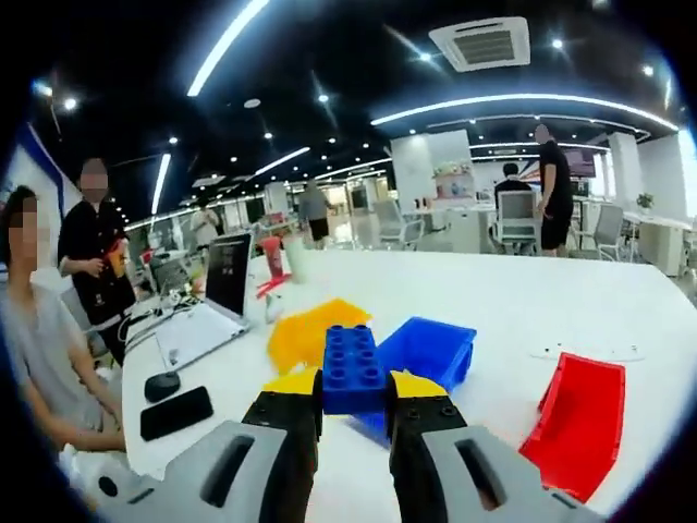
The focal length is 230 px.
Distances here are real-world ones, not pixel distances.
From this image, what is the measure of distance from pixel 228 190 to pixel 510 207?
18.103ft

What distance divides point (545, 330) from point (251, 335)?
2.184 ft

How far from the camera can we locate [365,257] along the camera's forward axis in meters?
1.061

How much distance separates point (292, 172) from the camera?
481.1 centimetres

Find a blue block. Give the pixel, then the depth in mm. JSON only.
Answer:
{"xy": [352, 371], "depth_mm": 102}

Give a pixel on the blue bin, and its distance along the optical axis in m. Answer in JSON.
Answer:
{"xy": [430, 354], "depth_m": 0.319}

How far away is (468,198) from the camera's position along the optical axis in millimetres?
3299

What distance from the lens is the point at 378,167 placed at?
15.806 ft

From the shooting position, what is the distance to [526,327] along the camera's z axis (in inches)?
13.85

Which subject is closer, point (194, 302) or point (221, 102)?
point (194, 302)

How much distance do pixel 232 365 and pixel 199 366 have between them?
0.295 feet

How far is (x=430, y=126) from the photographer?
4.140 m

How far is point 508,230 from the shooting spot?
2.020 meters

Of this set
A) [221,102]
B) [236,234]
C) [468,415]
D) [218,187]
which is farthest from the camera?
[218,187]

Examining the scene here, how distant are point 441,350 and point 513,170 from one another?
2571mm

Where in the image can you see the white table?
[566,300]

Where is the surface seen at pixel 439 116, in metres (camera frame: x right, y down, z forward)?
(1.691, -2.882, 3.585)

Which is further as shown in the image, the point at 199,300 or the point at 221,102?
the point at 221,102

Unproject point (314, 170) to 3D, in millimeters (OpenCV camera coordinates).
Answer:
(-865, -2070, 4779)

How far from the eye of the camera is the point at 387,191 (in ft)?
16.141
